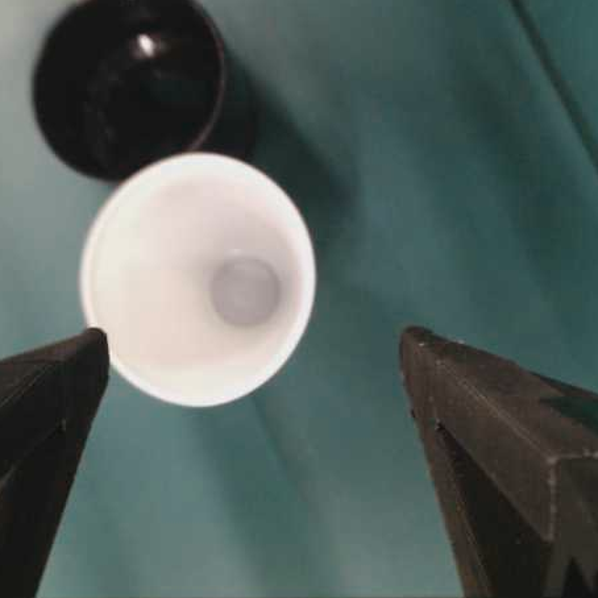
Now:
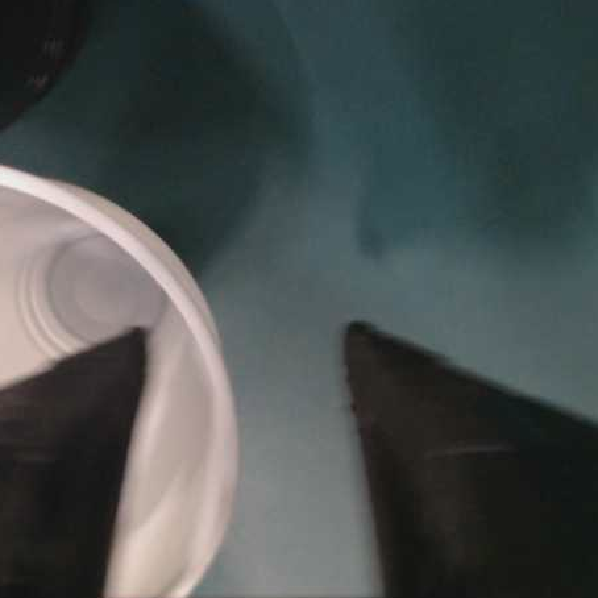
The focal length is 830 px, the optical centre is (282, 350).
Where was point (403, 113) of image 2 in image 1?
[410, 191]
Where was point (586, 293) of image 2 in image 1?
[519, 294]
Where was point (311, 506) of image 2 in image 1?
[352, 431]
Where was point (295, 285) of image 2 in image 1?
[348, 287]
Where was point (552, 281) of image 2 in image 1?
[498, 286]
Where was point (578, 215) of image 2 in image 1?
[511, 248]
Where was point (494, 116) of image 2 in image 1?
[460, 193]
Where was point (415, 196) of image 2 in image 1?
[417, 237]
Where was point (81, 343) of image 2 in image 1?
[220, 317]
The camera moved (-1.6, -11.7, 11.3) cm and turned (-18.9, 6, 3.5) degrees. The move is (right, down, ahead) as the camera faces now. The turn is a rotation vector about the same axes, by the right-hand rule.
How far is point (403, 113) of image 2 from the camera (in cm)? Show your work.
Match in image 1: (410, 191)
Lens distortion: small
With the camera's turn undone = (410, 191) rotated by (18.9, -6, -3.5) degrees = (312, -127)
Disparity in y = -127 − 113 = -240 px
Pixels from centre = -127 − 350 = -477 px
Depth = (focal length × move down − pixels from centre × move ahead) / disparity = (830 × (-11.7) − (-477) × 11.3) / (-240) = (-9711 − (-5390.1)) / (-240) = -4320.9 / (-240) = 18.0 cm
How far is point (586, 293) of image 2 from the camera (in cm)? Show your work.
Match in image 1: (519, 294)
Lens distortion: small
With the camera's turn undone = (519, 294) rotated by (18.9, -6, -3.5) degrees = (430, -6)
Disparity in y = -6 − 293 = -299 px
Pixels from centre = -6 − 350 = -356 px
Depth = (focal length × move down − pixels from centre × move ahead) / disparity = (830 × (-11.7) − (-356) × 11.3) / (-299) = (-9711 − (-4022.8)) / (-299) = -5688.2 / (-299) = 19.0 cm
